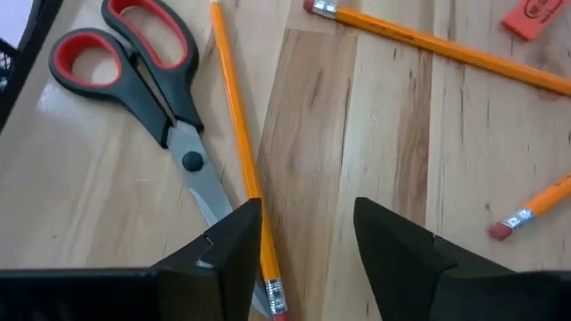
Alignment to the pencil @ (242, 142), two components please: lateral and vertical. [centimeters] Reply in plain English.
Needs 3 cm left and 1 cm up to point at the pencil @ (242, 142).
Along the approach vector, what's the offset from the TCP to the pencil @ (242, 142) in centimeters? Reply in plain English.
About 5 cm along the axis.
